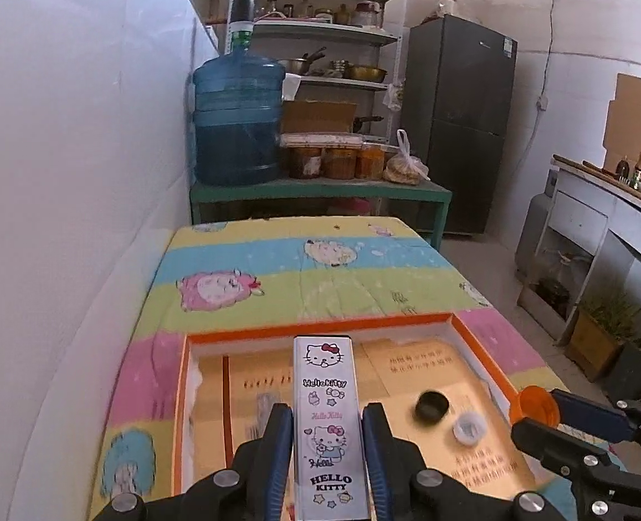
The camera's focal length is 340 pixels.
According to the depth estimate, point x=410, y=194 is 104 cm from the camera.
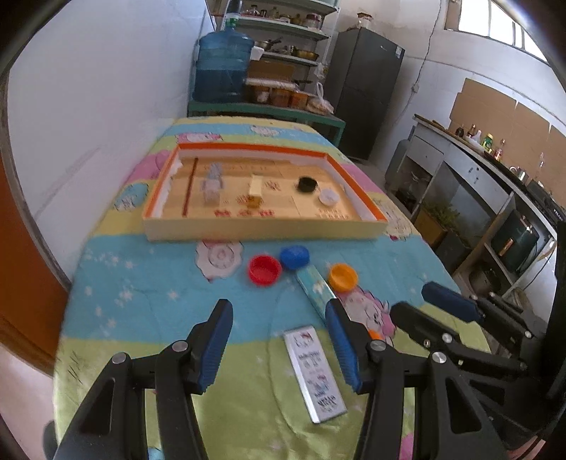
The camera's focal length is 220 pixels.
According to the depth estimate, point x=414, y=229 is 34 cm from the camera.
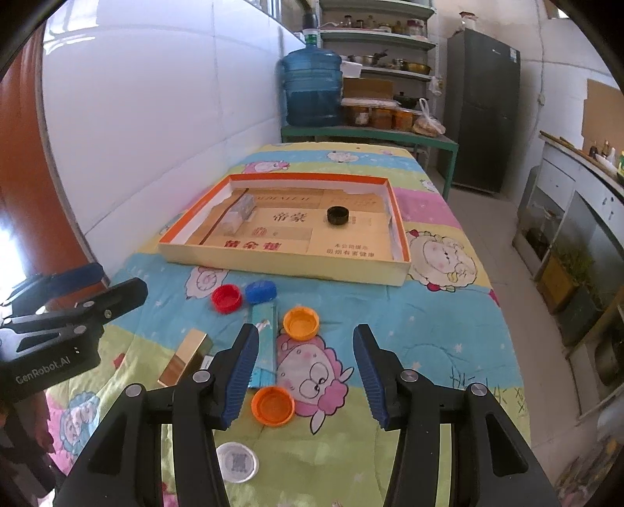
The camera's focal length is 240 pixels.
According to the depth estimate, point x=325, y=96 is 88 cm from the camera.
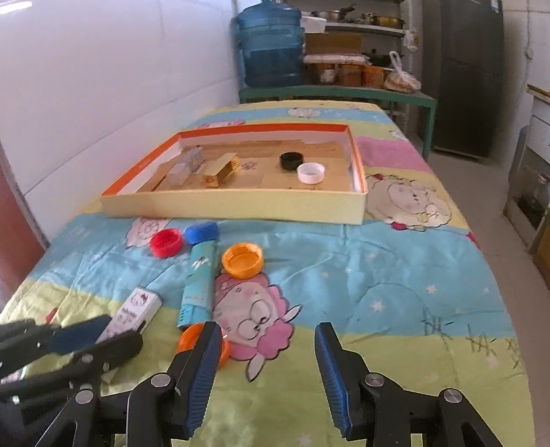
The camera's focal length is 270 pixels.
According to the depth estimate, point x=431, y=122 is 92 cm from the camera.
